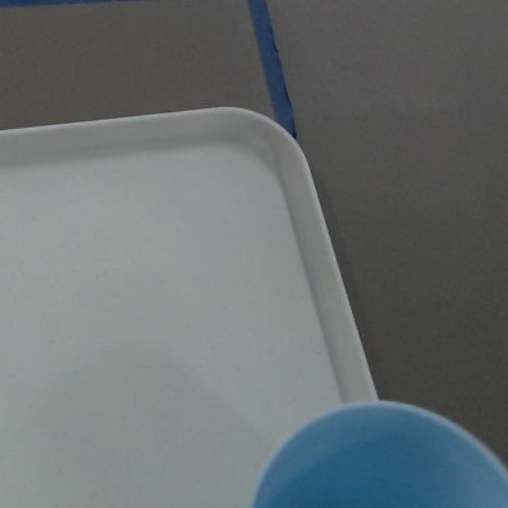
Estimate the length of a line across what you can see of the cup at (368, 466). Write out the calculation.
Physical size ≈ 7.3 cm
Endpoints: (267, 466), (503, 466)
Size in pixels = 503 − 267 = 236 px
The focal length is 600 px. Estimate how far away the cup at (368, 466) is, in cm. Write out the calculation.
Depth = focal length × physical size ÷ size in pixels = 600 × 7.3 ÷ 236 = 18.6 cm
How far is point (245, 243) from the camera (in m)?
0.263
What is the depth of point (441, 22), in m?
0.322
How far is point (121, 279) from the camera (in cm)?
25.1
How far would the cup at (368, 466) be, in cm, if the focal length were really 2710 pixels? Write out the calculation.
Depth = focal length × physical size ÷ size in pixels = 2710 × 7.3 ÷ 236 = 83.8 cm
